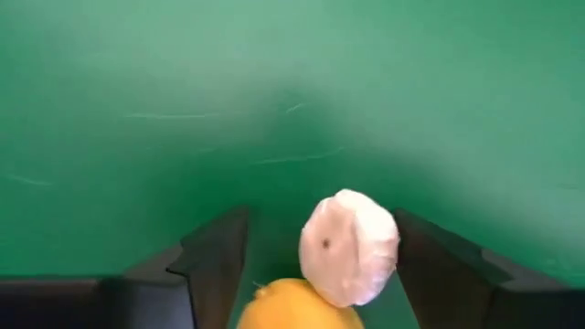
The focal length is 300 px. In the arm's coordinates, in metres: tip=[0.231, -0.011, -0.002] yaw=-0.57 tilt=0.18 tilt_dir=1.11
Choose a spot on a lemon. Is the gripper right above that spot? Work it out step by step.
Lemon: at (297, 306)
Spot straight below the gripper: (322, 216)
Offset right in the image: about -0.009 m
Offset up in the image: about -0.025 m
Image right, in the arm's axes = (cos(yaw), sin(yaw)) = (cos(-0.57), sin(-0.57)) = (0.842, -0.540)
Image up, in the arm's axes = (-sin(yaw), cos(yaw)) = (0.540, 0.842)
Move = offset right * image right + offset up * image up = -0.009 * (0.842, -0.540) + (-0.025) * (0.540, 0.842) = (-0.021, -0.016) m
Goal = tip + move = (0.231, -0.011) + (-0.021, -0.016) = (0.210, -0.027) m
Distance to move = sqrt((-0.021)^2 + (-0.016)^2) = 0.026 m
Lined up (within 0.02 m)? 0.026 >= 0.02, so no
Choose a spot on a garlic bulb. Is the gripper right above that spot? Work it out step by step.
Garlic bulb: at (350, 247)
Spot straight below the gripper: (322, 216)
Offset right in the image: about 0.007 m
Offset up in the image: about -0.004 m
Image right, in the arm's axes = (cos(yaw), sin(yaw)) = (cos(-0.57), sin(-0.57)) = (0.842, -0.540)
Image up, in the arm's axes = (-sin(yaw), cos(yaw)) = (0.540, 0.842)
Move = offset right * image right + offset up * image up = 0.007 * (0.842, -0.540) + (-0.004) * (0.540, 0.842) = (0.004, -0.007) m
Goal = tip + move = (0.231, -0.011) + (0.004, -0.007) = (0.235, -0.018) m
Distance to move = sqrt(0.004^2 + (-0.007)^2) = 0.008 m
Lined up (within 0.02 m)? 0.008 < 0.02, so yes
